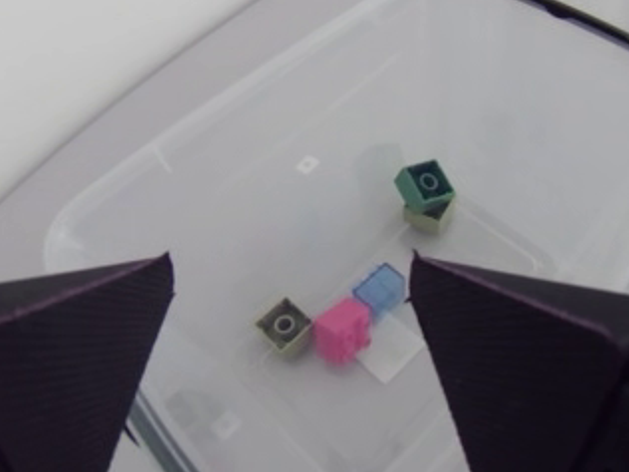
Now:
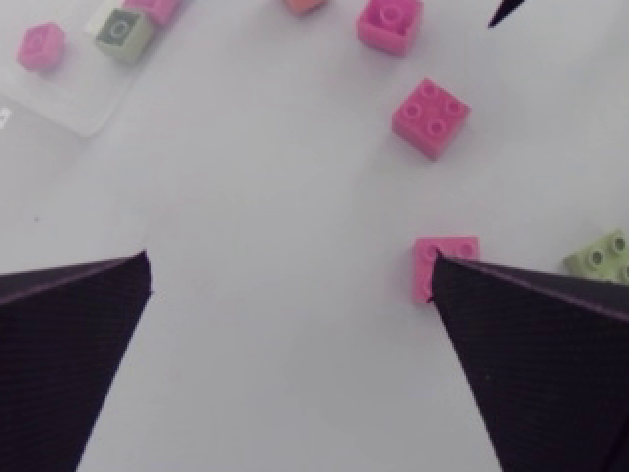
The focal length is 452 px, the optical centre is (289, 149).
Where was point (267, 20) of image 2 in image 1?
hidden
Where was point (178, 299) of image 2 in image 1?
out of view
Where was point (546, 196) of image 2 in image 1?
out of view
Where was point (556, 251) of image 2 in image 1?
out of view
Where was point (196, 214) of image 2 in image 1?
out of view
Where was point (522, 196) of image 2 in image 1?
out of view
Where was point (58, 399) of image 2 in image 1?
on the gripper
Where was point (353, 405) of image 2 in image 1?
out of view
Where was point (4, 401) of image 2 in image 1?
on the gripper
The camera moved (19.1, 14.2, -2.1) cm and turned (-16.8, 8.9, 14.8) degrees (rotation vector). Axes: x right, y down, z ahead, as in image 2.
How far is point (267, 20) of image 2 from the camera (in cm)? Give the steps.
Match in image 1: hidden, so can't triangulate
Estimated depth ~ 29.9 cm
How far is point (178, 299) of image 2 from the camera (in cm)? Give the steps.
Match in image 1: out of view, so can't triangulate
Estimated depth ~ 24.0 cm
